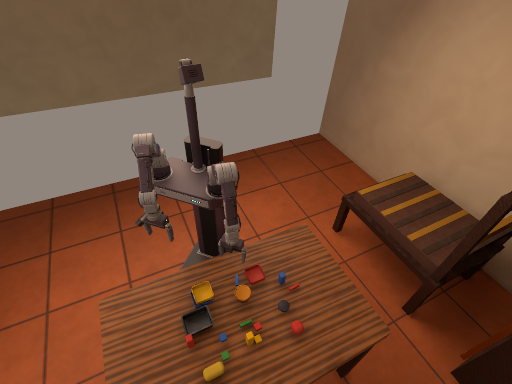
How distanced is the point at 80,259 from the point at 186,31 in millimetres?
4006

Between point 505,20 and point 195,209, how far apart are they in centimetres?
262.8

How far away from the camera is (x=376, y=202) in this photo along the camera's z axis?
242.6 cm

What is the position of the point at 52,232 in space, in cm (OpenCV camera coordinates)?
(-202.3, 40.3, 276.7)

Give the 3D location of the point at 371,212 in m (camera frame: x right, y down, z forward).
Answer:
(1.011, 0.179, 2.436)

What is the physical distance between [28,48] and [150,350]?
4729mm

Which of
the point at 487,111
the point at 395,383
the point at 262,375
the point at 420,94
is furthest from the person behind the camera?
the point at 420,94

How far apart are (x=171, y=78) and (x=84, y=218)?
322.1 cm

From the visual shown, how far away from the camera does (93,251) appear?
2.627 metres

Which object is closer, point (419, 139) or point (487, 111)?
point (487, 111)

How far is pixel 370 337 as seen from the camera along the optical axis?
140.2cm

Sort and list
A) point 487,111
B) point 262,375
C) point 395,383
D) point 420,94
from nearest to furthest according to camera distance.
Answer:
point 262,375 → point 395,383 → point 487,111 → point 420,94

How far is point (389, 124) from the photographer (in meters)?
3.156

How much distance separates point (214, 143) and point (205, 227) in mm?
746

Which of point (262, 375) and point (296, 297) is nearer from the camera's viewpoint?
point (262, 375)

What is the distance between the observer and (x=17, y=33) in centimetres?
381.9

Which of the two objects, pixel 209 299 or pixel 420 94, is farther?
pixel 420 94

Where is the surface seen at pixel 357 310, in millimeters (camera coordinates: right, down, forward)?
(547, 639, 1500)

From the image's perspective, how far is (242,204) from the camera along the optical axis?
3.161m

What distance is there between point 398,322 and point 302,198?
5.050 ft

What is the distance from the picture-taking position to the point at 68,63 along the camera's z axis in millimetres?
4280

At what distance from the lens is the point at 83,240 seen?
2.713m

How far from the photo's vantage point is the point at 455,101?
2.468m
